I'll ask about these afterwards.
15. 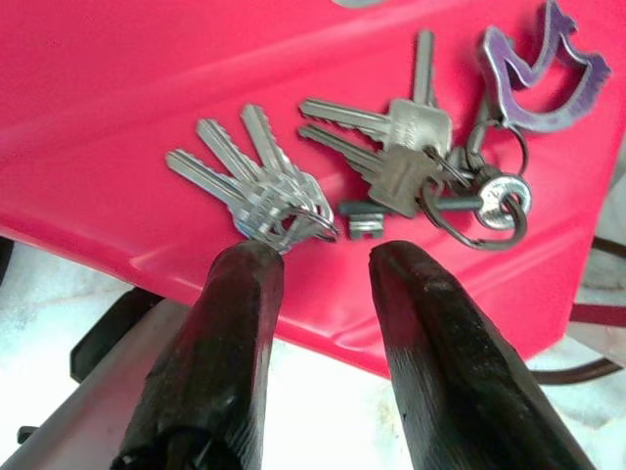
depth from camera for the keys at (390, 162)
121 mm
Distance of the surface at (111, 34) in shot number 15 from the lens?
110 mm
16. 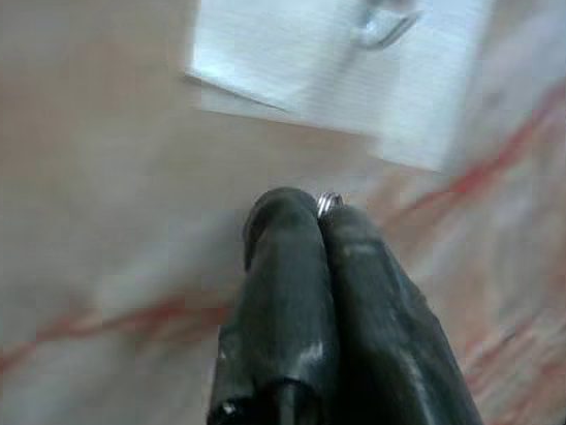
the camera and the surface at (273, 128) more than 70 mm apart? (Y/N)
Y
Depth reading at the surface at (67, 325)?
138 mm
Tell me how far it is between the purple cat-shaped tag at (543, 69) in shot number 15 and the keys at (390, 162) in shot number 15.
63 mm
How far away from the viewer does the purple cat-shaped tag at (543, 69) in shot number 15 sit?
129 mm
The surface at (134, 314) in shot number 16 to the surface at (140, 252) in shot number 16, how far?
26 mm
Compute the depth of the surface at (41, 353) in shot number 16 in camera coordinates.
137 mm
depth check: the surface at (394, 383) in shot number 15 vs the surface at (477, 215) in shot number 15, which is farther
the surface at (477, 215) in shot number 15
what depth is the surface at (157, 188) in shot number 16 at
134 mm
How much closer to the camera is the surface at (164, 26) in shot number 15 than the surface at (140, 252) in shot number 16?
29 mm
